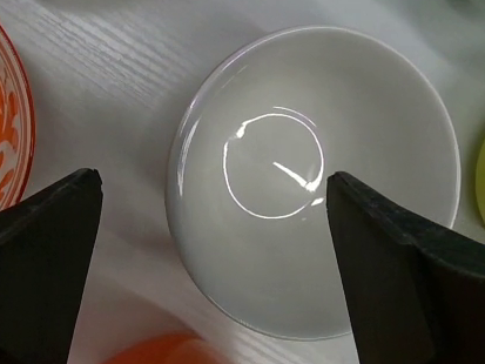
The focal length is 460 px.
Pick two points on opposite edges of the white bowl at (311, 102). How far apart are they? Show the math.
Real span ≈ 11.6 cm
Opposite edges: (199, 286), (412, 65)
Apparent span = √((412 − 199)² + (286 − 65)²) = 307 px
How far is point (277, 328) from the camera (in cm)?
16.7
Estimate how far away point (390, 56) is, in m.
0.179
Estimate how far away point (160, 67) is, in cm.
21.2
